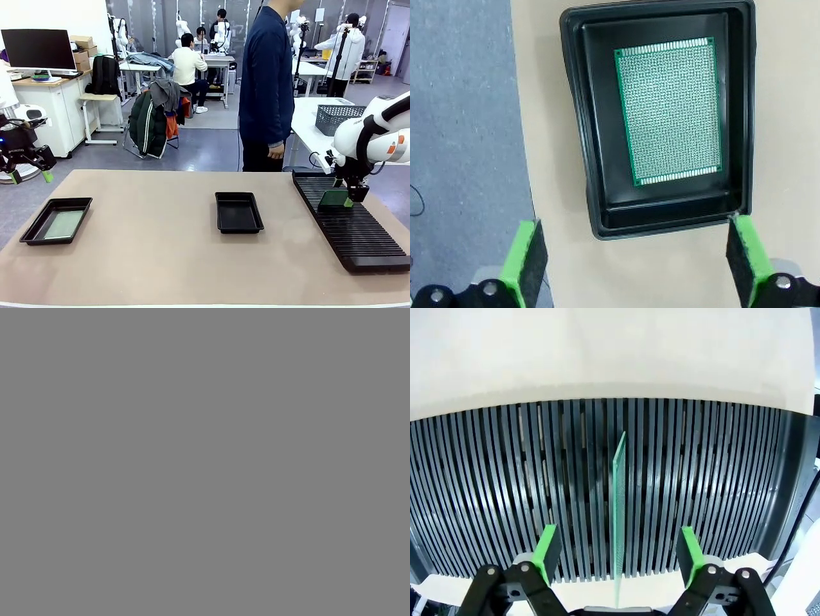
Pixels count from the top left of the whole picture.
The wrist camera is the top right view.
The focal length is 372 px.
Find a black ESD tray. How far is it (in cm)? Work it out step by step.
Location: (580, 120)
Edges: (578, 124), (753, 105)
Size in pixels = sqrt((753 - 578)^2 + (124 - 105)^2) = 176 px
True size: about 13.1 cm
Depth = focal length * true size / size in pixels = 372 * 13.1 / 176 = 27.7 cm
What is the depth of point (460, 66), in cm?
110.9
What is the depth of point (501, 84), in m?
1.15
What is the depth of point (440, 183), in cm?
122.8
